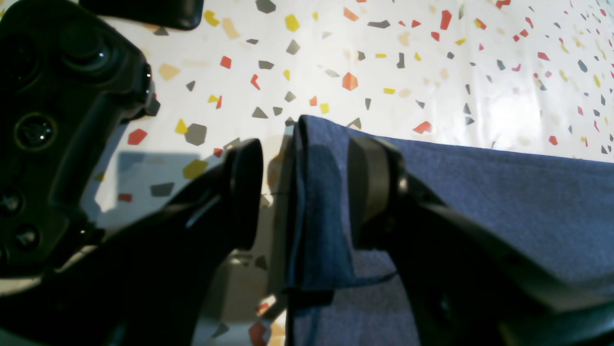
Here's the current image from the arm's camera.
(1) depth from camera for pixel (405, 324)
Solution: about 0.151 m
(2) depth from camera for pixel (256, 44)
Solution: about 0.185 m
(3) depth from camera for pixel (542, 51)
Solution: about 0.234 m
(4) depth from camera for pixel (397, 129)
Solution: about 0.189 m
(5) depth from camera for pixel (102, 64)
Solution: about 0.118 m
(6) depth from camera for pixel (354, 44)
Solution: about 0.199 m
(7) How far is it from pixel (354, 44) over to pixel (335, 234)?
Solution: about 0.145 m
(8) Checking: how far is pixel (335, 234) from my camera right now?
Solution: about 0.145 m
